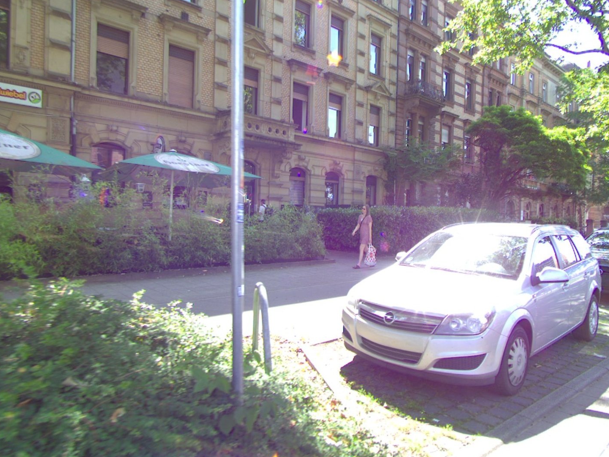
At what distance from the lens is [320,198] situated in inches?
817

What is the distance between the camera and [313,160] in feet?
66.6

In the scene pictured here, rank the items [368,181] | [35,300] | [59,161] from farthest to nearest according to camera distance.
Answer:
[368,181] → [59,161] → [35,300]

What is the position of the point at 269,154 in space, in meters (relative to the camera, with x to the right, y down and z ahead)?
(-1.53, -3.10, 18.44)

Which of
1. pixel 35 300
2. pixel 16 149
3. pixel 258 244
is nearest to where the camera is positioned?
pixel 35 300

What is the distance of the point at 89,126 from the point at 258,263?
7.46 m

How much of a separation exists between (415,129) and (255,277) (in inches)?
758

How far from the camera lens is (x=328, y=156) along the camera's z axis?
21.0 m

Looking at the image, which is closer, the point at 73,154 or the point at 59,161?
the point at 59,161

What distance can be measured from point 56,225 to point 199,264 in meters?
3.14

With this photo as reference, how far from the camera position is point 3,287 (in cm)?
717

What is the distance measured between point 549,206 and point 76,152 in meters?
41.4

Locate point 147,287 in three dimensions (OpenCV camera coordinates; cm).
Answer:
(-291, 104, 787)

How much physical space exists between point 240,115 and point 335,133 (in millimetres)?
20796

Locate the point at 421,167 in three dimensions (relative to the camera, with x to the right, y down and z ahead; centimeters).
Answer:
(657, -329, 2420)

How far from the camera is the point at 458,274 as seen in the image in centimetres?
453

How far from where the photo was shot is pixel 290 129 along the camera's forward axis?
17.9 meters

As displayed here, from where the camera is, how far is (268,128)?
1716 centimetres

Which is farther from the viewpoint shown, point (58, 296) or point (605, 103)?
point (605, 103)

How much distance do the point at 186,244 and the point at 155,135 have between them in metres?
6.88

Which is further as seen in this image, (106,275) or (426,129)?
(426,129)

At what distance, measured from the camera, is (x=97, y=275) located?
8.27 m

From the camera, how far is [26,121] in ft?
40.1
